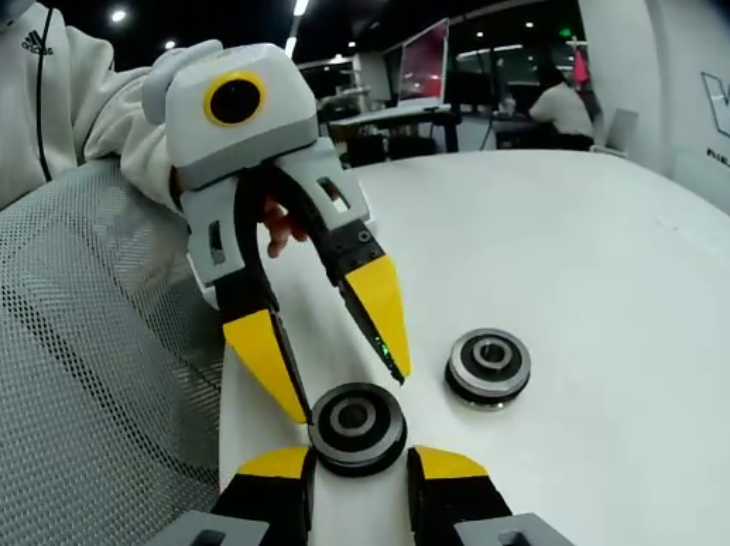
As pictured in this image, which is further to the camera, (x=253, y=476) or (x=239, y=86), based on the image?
(x=239, y=86)

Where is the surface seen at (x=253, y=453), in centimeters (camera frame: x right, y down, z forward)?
(-5.6, 8.9, 12.2)

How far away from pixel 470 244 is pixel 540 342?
0.129m

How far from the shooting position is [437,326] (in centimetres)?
18.3

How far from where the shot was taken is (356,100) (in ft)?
10.991

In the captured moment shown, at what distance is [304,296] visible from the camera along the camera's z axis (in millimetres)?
230

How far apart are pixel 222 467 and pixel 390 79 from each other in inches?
202.37

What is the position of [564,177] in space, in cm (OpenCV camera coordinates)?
(37.2, -18.9, 45.2)

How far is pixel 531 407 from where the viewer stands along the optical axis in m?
0.122

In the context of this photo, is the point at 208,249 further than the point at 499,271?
No

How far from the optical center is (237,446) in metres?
0.125

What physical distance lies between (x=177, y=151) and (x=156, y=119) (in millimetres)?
35

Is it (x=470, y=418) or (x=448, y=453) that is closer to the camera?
(x=448, y=453)

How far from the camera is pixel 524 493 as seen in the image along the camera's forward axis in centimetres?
8.7

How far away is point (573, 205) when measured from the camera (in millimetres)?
335

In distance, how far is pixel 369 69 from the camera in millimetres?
3983

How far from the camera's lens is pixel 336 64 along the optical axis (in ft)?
12.692

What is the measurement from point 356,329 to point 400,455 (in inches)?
3.70

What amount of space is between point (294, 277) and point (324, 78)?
4225 mm

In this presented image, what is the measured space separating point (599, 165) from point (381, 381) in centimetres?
80.6

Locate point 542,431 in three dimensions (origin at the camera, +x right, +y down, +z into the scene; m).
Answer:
(0.086, 0.074, 0.110)

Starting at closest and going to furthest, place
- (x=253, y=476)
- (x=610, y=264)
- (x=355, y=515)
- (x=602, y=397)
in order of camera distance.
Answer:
(x=253, y=476) < (x=355, y=515) < (x=602, y=397) < (x=610, y=264)

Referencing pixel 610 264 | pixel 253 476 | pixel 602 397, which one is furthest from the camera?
pixel 610 264
